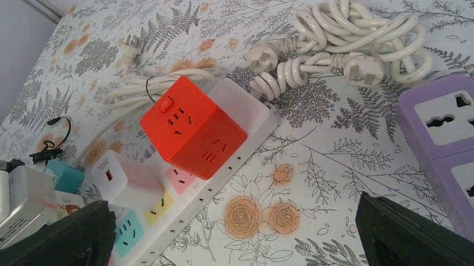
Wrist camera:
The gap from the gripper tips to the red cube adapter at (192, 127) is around 0.118 metres.
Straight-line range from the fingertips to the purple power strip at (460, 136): 0.170 metres.
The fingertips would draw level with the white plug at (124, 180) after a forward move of 0.108 metres.
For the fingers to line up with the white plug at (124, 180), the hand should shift 0.100 metres left.
